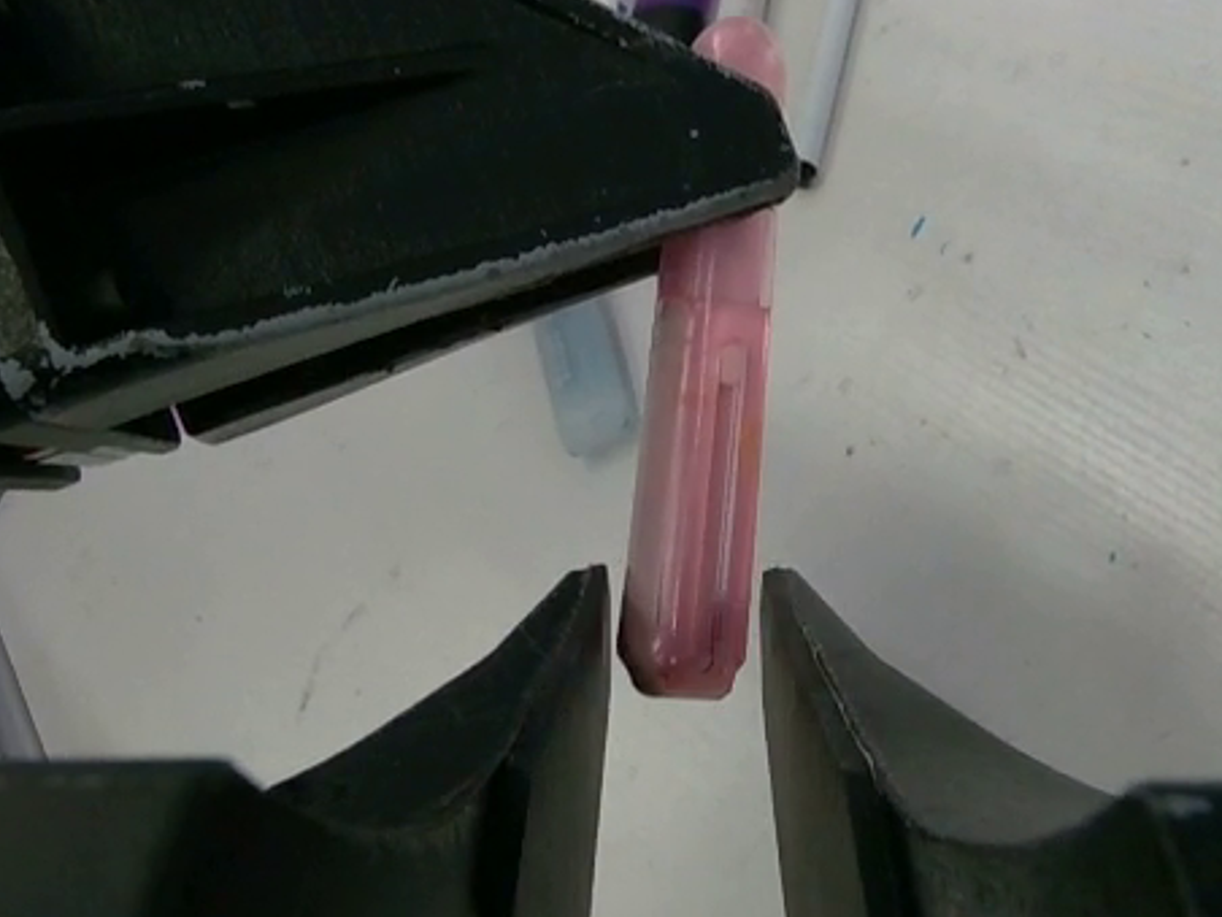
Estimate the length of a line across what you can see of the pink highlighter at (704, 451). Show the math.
Actual size ≈ 1.5 cm
Opposite edges: (640, 445), (762, 457)
Size in pixels = √((762 - 640)² + (457 - 445)²) = 123 px
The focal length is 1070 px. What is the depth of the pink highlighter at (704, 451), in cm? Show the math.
Depth = focal length × actual size / size in pixels = 1070 × 1.5 / 123 = 13.0 cm
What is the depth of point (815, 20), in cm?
32.9
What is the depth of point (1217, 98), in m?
0.25
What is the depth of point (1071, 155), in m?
0.27
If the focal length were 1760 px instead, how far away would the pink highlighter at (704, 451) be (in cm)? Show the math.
Depth = focal length × actual size / size in pixels = 1760 × 1.5 / 123 = 21.5 cm
